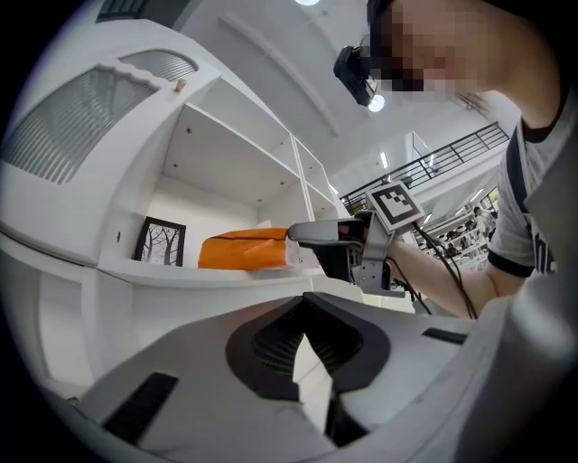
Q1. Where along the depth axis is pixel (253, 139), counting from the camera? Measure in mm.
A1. 550 mm

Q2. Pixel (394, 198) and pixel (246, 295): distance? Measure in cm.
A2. 44.4 cm

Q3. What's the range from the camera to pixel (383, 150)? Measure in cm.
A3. 347.6 cm

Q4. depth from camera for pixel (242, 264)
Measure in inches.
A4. 7.3 in

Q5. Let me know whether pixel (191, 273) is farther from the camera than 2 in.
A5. yes

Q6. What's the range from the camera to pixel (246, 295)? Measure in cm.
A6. 39.1 cm

